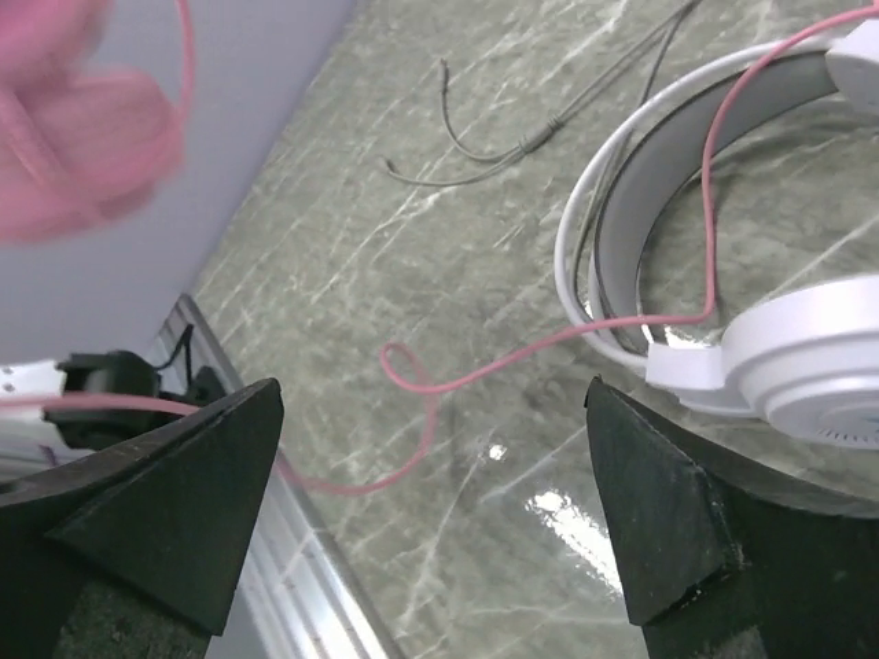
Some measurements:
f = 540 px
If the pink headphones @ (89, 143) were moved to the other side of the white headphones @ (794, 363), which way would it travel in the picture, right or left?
right
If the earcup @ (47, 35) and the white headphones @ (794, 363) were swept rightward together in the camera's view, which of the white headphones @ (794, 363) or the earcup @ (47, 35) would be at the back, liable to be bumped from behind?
the earcup
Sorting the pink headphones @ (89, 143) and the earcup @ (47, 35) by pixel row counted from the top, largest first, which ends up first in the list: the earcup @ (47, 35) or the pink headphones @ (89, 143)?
the pink headphones
